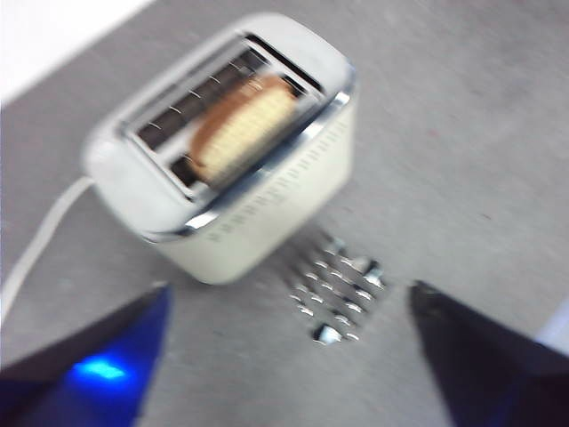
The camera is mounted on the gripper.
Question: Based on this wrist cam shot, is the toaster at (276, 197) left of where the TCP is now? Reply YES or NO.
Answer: YES.

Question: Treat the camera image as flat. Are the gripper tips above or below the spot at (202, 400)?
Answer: Above.

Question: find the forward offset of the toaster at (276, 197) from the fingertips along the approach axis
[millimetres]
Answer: 251

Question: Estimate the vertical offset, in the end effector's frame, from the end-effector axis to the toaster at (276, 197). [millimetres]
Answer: down by 49

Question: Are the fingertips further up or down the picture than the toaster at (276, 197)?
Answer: Down.

